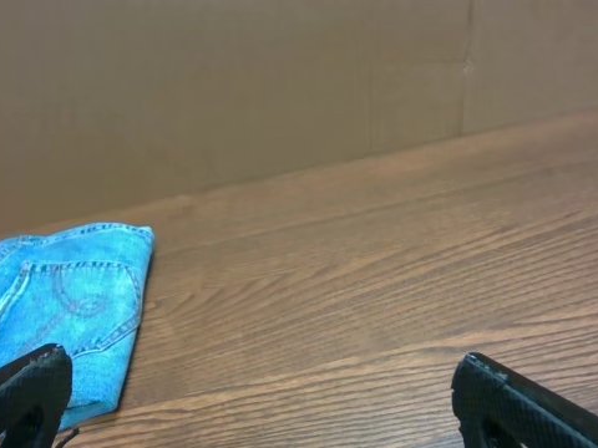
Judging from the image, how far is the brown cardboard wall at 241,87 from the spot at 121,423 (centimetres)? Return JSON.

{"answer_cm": 42.5}

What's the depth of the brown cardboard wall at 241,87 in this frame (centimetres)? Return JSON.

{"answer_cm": 54.3}

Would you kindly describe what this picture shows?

A piece of light blue denim with visible stitching lies at the left of a mostly empty wood-grain surface, with a plain brown panel behind it and two dark gripper fingers at the lower edges.

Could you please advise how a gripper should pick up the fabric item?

Pinch it gently by an edge or fold and lift it slowly so that it keeps its shape.

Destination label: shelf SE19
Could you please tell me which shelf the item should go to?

Shelf SE19

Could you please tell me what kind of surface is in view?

It is a brown surface with a wood-grain pattern.

